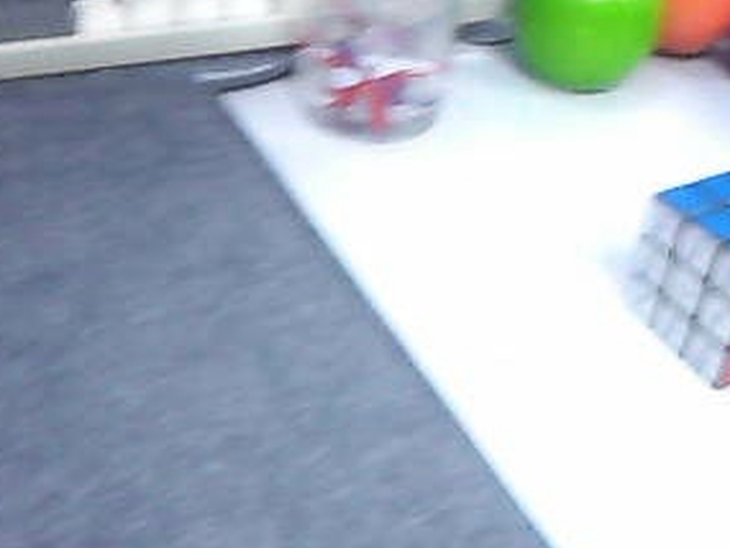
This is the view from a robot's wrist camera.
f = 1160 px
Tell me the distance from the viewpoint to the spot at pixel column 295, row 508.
Around 34.7 cm
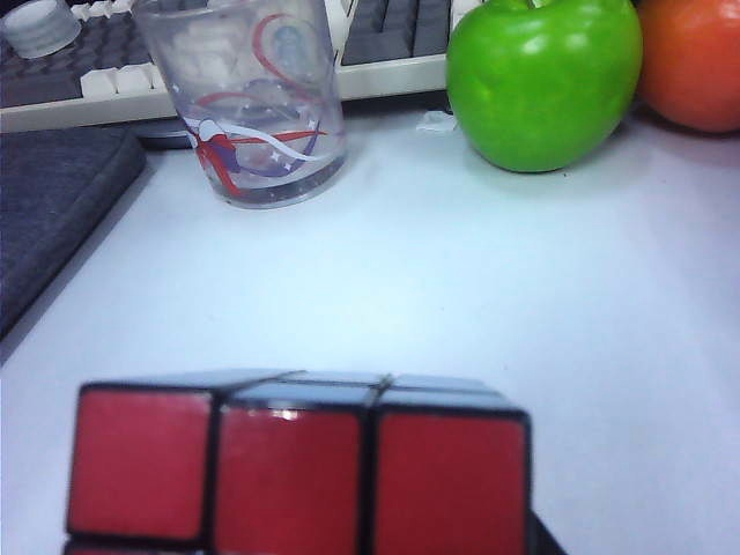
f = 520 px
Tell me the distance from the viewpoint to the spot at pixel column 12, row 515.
Around 14.9 cm
